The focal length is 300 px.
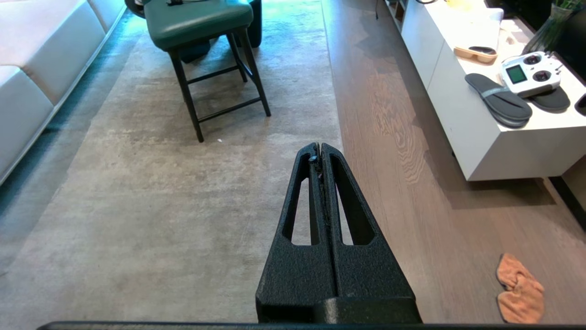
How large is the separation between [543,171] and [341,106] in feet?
3.213

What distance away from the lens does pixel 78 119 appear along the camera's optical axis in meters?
1.753

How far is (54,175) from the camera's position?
152.0cm

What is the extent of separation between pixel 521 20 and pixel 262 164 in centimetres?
142.8

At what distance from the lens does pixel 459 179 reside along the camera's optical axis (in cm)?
135.3

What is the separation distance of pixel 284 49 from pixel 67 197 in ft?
5.179

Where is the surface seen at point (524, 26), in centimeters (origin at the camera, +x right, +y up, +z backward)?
(108.6, 67.2, -133.6)

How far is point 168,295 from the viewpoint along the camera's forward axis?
3.697 feet

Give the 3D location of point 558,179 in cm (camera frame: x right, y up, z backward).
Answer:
(118.6, -3.5, -127.5)

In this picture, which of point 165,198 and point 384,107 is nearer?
point 165,198

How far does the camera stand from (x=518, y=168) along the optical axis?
3.789ft

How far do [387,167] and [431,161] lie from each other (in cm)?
22.5

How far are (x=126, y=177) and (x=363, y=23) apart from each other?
1.952m

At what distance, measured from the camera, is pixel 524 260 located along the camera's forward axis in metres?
1.122

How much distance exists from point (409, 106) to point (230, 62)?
1.210m

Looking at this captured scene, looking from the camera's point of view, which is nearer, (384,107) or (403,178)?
(403,178)

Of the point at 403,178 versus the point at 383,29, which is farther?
the point at 383,29

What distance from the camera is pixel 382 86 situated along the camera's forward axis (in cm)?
178.0

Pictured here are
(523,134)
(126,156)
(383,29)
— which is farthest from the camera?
(383,29)

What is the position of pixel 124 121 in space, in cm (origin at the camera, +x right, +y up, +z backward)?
(-98.3, 29.3, -171.8)

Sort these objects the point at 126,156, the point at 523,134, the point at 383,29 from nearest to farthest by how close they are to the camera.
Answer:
the point at 523,134, the point at 126,156, the point at 383,29

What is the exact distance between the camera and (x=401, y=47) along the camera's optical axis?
2.007 meters

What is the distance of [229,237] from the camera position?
4.107 feet
